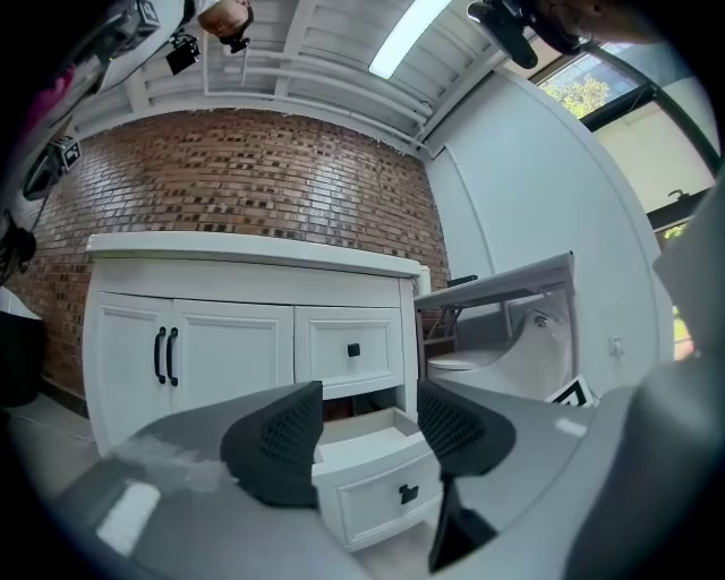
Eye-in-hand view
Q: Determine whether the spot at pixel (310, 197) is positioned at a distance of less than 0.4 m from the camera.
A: Nope
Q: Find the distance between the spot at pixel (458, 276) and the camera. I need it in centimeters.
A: The camera is 119.2 cm from the spot at pixel (458, 276).
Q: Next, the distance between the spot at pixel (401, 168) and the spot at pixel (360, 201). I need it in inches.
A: Somewhere around 26.5 in.
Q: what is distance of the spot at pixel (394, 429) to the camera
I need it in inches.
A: The depth is 15.7 in.
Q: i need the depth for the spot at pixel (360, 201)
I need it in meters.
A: About 1.076 m.
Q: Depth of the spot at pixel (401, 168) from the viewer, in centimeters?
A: The spot at pixel (401, 168) sits about 133.4 cm away.
